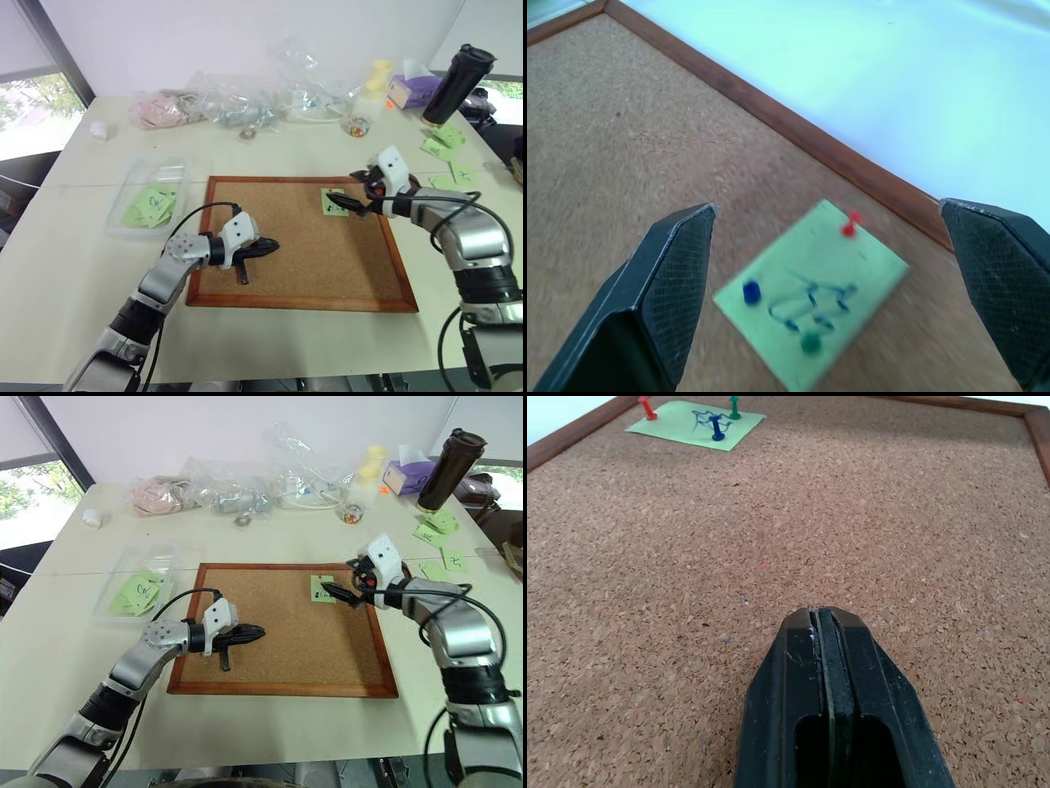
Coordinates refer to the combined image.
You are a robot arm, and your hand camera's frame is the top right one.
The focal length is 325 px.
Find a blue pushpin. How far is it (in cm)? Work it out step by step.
Location: (752, 291)
Endpoints: (751, 280), (751, 304)
Size in pixels = 304 - 280 = 24 px
True size: about 1.1 cm
Distance = focal length * true size / size in pixels = 325 * 1.1 / 24 = 14.9 cm
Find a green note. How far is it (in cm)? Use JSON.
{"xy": [812, 300], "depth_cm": 14.6}
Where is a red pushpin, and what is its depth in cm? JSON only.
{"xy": [851, 222], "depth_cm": 16.7}
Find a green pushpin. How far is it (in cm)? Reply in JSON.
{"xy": [809, 342], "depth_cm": 13.7}
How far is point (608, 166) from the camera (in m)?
0.184
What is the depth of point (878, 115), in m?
0.219
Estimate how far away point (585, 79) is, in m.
0.224
